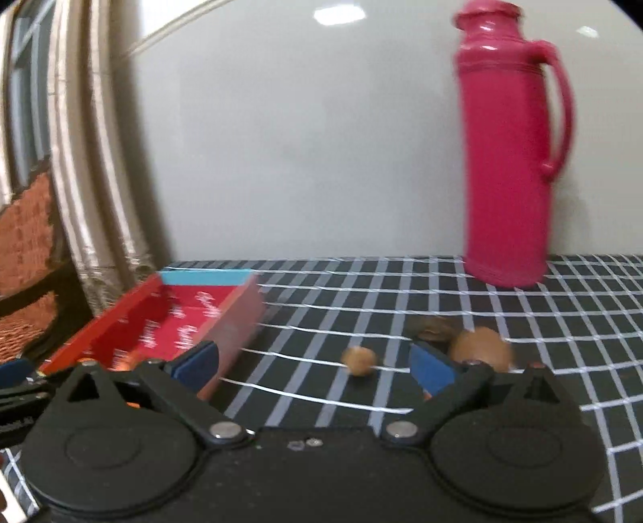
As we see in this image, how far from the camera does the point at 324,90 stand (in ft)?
1.383

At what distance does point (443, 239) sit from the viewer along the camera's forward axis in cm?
45.6

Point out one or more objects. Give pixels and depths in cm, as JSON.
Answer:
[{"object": "tall pink thermos", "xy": [508, 145], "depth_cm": 26.8}, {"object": "dark fruit", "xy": [430, 328], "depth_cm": 25.7}, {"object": "black checked table", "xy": [361, 297], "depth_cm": 37.5}, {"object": "brown round fruit", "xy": [480, 348], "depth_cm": 19.7}, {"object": "box", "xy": [173, 317], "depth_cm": 38.9}, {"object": "small tan fruit", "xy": [359, 360], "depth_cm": 24.6}]

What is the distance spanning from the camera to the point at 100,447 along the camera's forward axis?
0.041 m

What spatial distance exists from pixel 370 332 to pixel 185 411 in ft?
0.870

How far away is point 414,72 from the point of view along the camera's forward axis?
363mm

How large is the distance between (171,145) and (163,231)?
220 mm

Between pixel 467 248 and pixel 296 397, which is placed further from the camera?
pixel 467 248

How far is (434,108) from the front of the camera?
1.241ft

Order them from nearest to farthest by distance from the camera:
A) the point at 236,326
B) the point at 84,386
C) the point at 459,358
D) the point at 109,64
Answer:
the point at 84,386 < the point at 459,358 < the point at 236,326 < the point at 109,64

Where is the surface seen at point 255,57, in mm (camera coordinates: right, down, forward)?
(-108, -387, 426)

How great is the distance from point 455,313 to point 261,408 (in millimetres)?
231

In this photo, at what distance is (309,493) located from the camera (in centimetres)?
4.0

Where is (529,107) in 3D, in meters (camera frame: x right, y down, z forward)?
(0.244, -0.189, 0.234)

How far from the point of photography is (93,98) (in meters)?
0.457

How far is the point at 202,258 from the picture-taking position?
65.6 centimetres

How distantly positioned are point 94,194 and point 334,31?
0.608m
